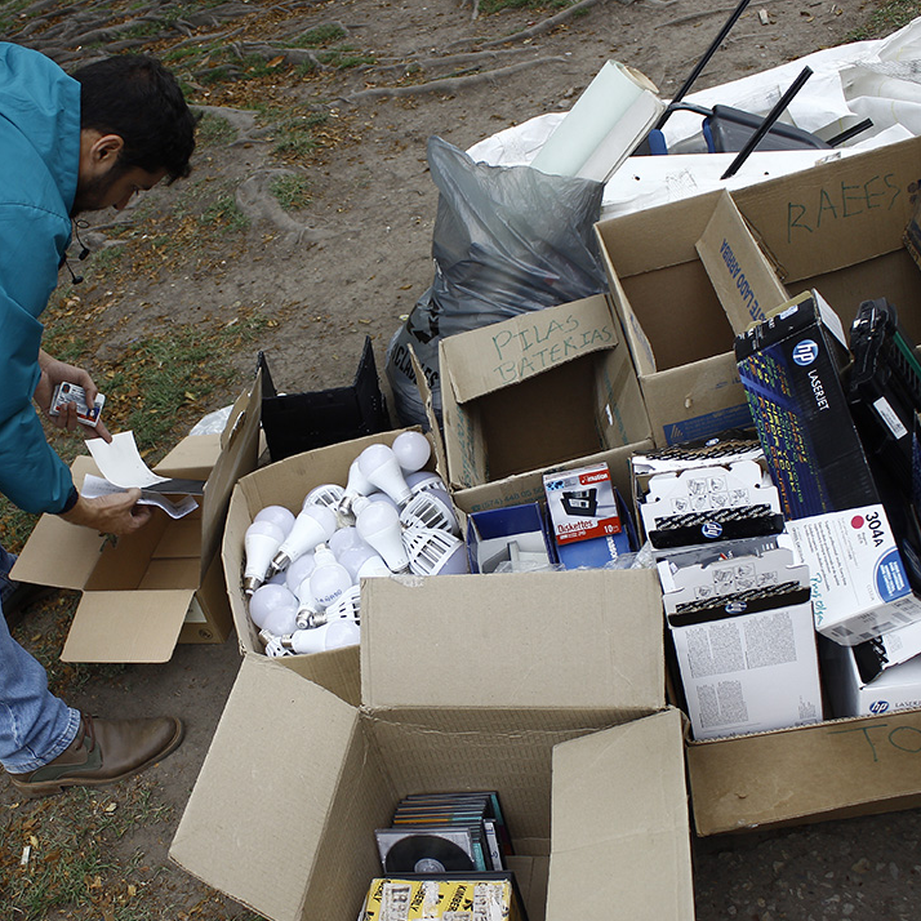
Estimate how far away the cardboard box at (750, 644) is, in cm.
162.1
